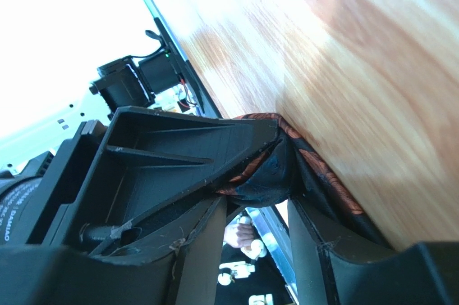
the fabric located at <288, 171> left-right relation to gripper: right
